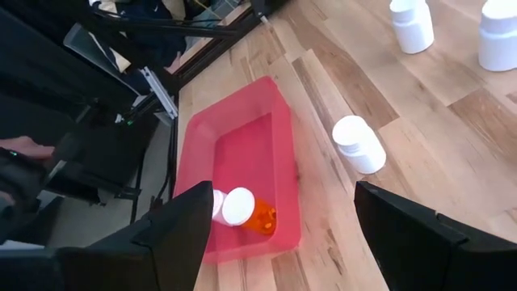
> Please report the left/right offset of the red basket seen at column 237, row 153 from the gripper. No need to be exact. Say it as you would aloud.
Six centimetres left.
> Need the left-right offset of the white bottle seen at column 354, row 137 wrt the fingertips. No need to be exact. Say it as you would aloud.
Eight centimetres right.
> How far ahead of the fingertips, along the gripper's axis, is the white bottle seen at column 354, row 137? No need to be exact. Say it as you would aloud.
Fifteen centimetres.
